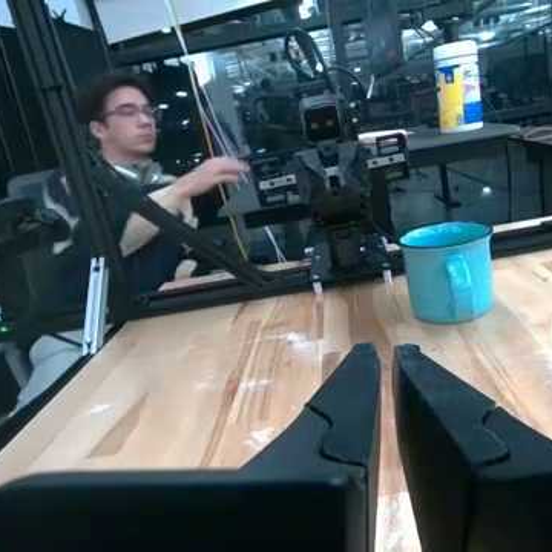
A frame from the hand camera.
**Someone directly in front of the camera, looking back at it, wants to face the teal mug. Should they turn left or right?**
left

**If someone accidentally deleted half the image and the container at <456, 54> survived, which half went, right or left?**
left

